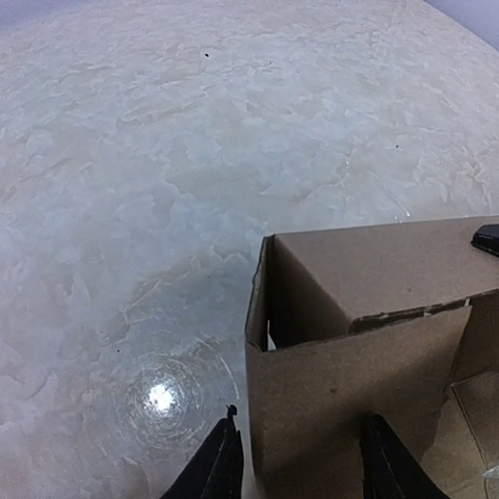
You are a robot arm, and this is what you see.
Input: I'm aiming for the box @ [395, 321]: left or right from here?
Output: Right.
